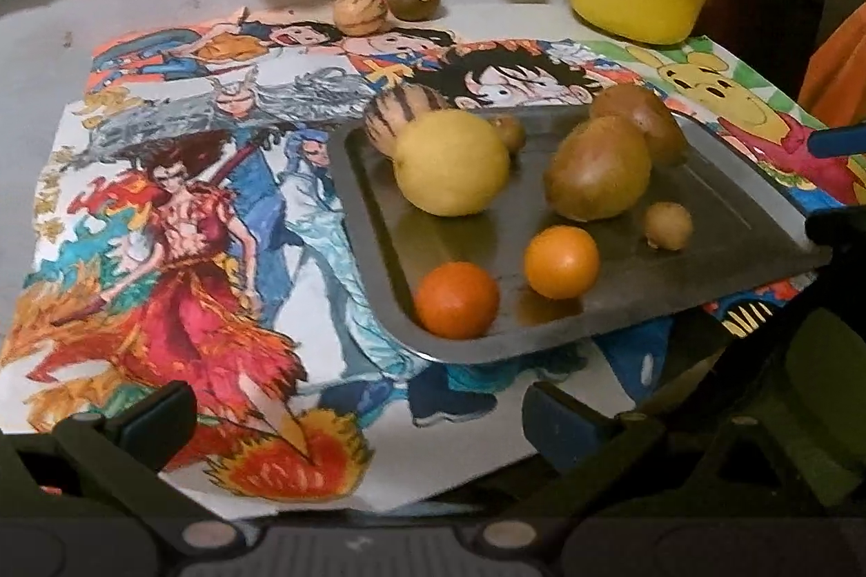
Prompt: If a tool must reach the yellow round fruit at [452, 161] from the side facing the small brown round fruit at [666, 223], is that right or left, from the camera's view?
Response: Right

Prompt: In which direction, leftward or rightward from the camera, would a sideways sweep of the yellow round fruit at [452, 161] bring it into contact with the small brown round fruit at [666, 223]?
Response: Rightward

